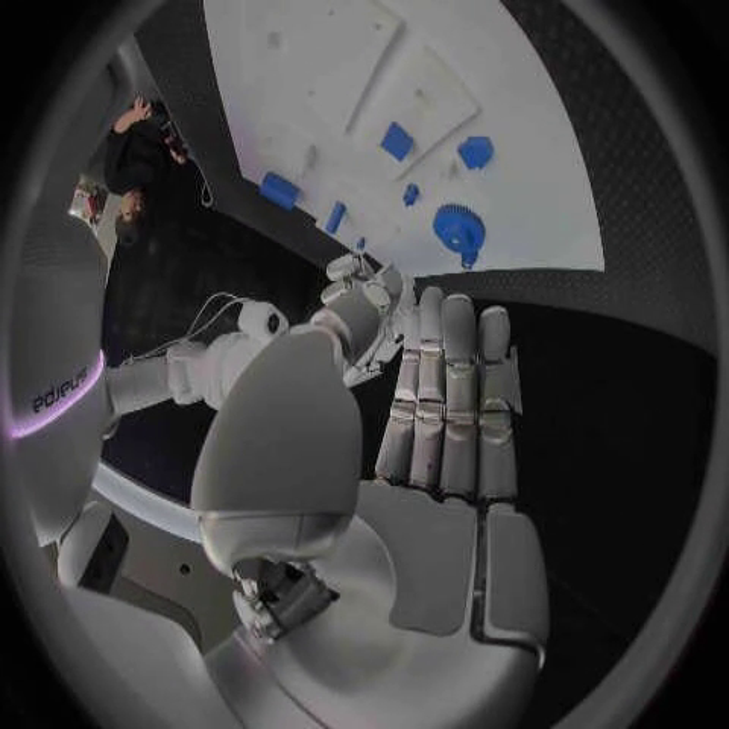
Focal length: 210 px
(1) How far away does the point at (280, 214) sit from the point where this was shot?
A) 34.7 inches
B) 16.0 inches
C) 75.3 inches
Solution: B
(2) How far away does the point at (378, 249) sit from the point where this was shot?
A) 28.0 inches
B) 14.4 inches
C) 54.2 inches
Solution: B
(3) How far away does the point at (492, 227) sit from the point where this was shot?
A) 13.1 inches
B) 1.9 inches
C) 6.9 inches
D) 3.6 inches
Solution: C
